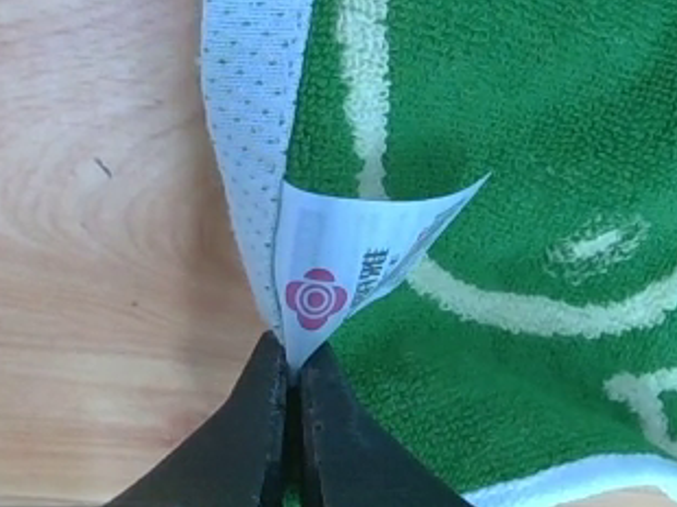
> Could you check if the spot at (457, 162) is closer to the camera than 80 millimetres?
no
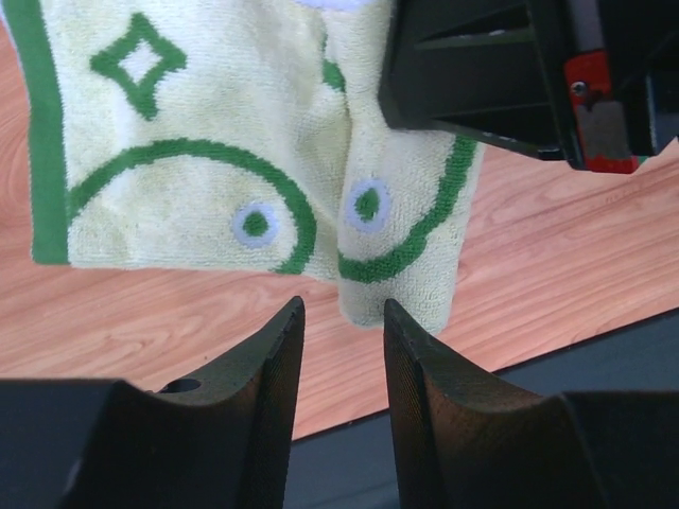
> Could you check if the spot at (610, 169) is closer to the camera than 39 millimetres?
no
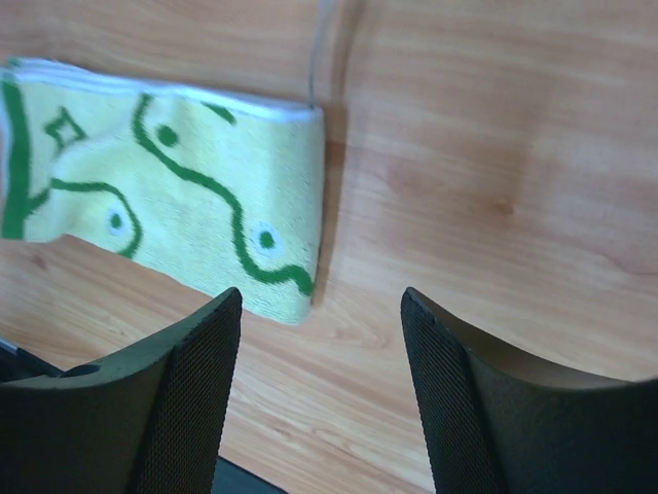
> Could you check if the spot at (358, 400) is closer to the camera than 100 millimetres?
no
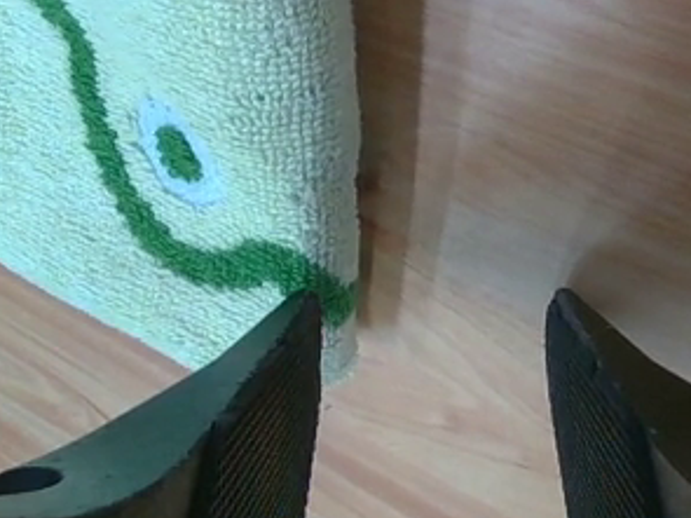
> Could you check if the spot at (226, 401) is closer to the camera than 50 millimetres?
no
